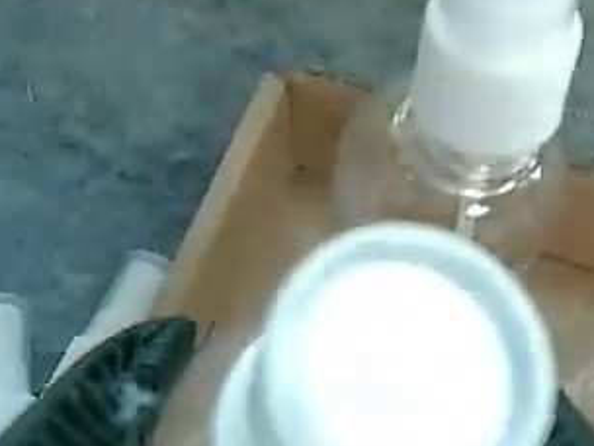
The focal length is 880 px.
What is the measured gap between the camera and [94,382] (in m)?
0.103

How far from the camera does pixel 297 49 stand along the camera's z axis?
0.260 m

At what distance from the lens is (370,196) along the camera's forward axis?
0.152m

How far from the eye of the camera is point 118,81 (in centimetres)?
25.3

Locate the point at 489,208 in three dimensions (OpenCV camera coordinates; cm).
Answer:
(3.1, -0.2, 14.0)

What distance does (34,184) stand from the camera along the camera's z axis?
240 millimetres

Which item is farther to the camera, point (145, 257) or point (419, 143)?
point (145, 257)

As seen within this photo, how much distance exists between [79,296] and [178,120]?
0.056 meters

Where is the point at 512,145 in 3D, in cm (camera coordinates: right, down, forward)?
(3.1, -1.1, 12.3)

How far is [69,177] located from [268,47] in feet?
0.225

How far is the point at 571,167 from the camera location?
20.4 centimetres

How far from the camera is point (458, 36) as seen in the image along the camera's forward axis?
0.112 metres

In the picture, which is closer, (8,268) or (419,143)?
(419,143)

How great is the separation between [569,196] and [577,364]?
4.4 cm

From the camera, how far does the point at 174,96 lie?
0.252 m

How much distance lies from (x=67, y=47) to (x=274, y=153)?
0.079 metres

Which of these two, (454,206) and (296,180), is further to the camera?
(296,180)
